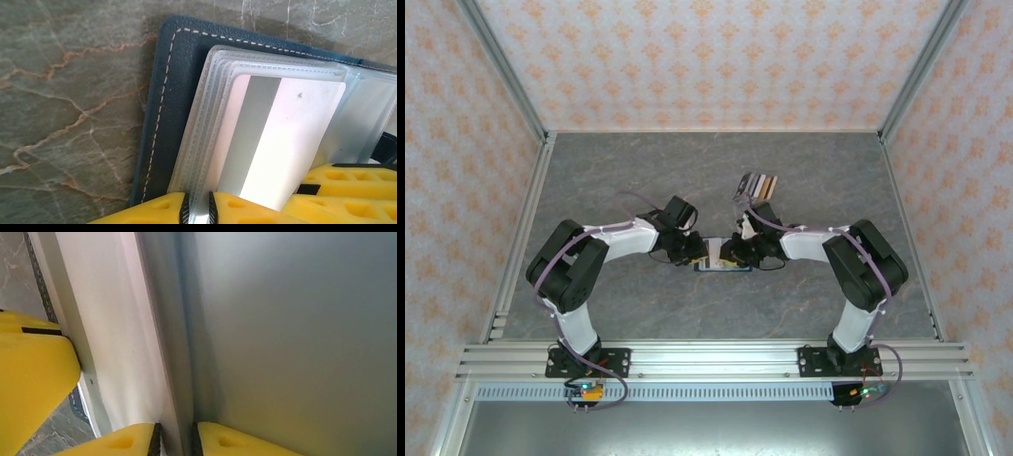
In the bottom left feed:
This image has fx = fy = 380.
> Guess how far the plastic sleeve at pixel (141, 340) is from the lens. Tell me briefly.
Roughly 8.5 centimeters from the viewpoint.
> Compute the x-y correction (gripper frame, no approach) needed to point the gripper at the plastic sleeve at pixel (141, 340). Tell me briefly.
Go 0.8 centimeters to the left and 2.6 centimeters up.
